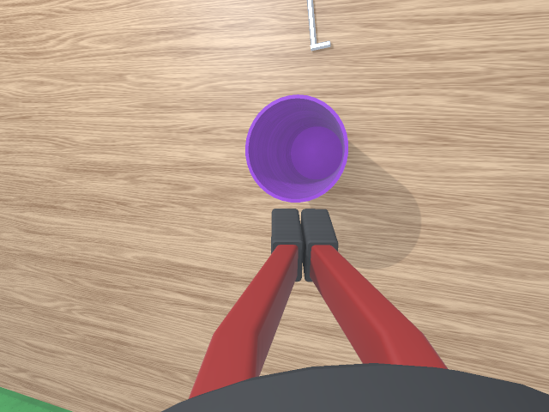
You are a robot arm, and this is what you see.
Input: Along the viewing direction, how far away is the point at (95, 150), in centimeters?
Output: 48.6 centimeters
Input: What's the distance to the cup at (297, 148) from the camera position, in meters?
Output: 0.394 meters
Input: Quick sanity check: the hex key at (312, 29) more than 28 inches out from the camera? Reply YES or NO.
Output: NO
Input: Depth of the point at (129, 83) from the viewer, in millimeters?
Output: 458 millimeters
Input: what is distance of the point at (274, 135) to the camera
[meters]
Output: 0.349 meters
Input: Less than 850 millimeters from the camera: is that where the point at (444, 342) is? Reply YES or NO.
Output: YES
